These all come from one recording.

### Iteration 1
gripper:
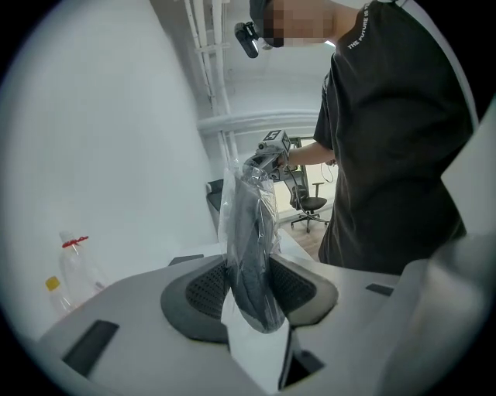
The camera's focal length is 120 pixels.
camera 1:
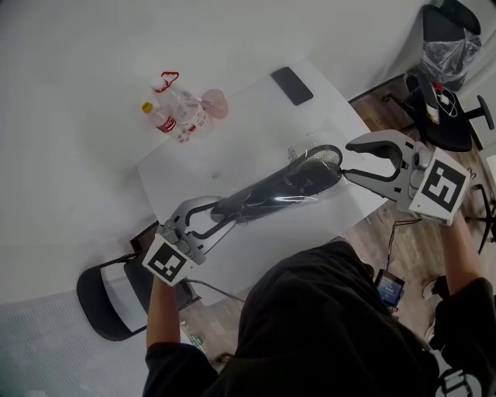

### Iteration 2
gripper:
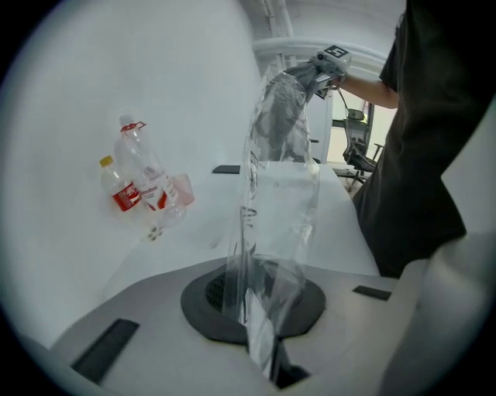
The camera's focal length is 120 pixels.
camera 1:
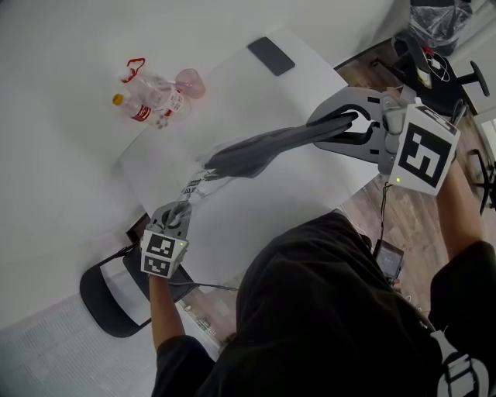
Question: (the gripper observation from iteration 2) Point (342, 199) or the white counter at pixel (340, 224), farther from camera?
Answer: Point (342, 199).

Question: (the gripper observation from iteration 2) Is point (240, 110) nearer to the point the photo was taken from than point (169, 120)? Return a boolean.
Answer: False

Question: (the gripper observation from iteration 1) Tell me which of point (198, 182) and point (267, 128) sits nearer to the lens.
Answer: Point (198, 182).

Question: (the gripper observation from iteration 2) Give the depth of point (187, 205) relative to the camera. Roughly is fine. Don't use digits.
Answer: Thirty-nine centimetres.

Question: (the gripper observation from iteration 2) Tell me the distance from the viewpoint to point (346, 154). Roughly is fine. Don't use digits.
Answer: One hundred fifty-five centimetres.

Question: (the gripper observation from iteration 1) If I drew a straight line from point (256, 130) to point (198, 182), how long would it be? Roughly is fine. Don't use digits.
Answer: One hundred sixty-one centimetres.

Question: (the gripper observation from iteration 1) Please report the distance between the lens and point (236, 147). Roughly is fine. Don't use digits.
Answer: Two hundred one centimetres.

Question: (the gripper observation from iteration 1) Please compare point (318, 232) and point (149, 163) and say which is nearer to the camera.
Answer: Point (149, 163).

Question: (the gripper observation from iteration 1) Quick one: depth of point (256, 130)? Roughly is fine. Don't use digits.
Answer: Two hundred eleven centimetres.

